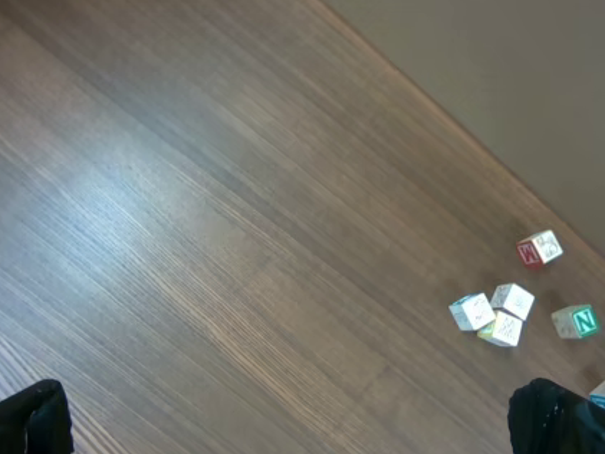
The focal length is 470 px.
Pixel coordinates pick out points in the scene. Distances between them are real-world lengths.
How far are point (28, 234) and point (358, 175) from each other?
0.346 m

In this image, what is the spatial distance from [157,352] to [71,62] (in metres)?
0.319

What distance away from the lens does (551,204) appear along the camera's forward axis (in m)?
0.580

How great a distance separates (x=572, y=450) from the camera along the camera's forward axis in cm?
7.8

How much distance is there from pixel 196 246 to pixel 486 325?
31.9 centimetres

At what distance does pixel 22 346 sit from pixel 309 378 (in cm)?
27.1

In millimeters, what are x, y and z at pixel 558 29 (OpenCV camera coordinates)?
(239, -184, 439)

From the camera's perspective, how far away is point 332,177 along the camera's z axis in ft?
1.728

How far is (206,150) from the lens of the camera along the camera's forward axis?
503 millimetres

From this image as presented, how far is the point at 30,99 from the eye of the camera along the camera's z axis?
47.7cm

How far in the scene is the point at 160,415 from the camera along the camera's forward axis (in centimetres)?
42.8

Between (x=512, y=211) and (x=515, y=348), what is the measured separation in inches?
6.40

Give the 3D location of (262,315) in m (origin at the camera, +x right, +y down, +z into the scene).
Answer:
(-0.041, 0.090, 0.471)

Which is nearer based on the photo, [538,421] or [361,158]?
[538,421]

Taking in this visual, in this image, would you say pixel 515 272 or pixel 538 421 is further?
pixel 515 272

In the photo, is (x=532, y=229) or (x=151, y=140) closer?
(x=151, y=140)

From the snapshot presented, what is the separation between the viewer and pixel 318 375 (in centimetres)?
46.8

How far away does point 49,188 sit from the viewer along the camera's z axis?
0.458 metres

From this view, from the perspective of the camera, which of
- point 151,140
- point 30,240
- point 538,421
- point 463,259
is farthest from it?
point 463,259

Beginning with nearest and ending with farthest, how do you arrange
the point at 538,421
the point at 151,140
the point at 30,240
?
the point at 538,421 → the point at 30,240 → the point at 151,140

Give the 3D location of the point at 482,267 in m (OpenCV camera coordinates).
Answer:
(0.208, 0.048, 0.539)

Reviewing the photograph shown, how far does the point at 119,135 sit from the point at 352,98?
0.874 ft

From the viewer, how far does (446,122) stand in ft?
1.900
